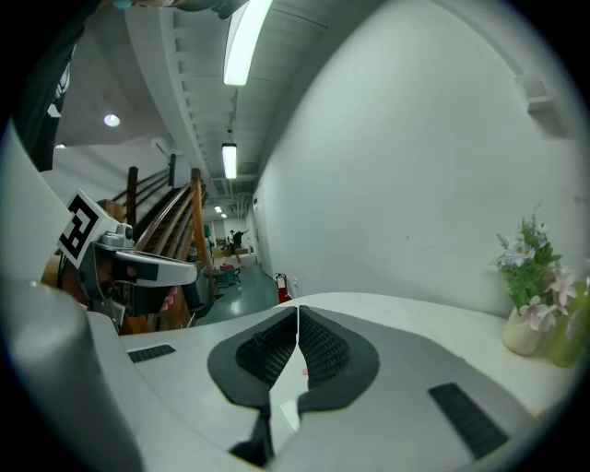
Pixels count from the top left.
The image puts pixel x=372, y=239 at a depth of 60.8 centimeters.
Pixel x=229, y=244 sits 437.9 centimeters from the camera.
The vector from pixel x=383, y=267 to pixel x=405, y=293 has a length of 14.7 centimeters.
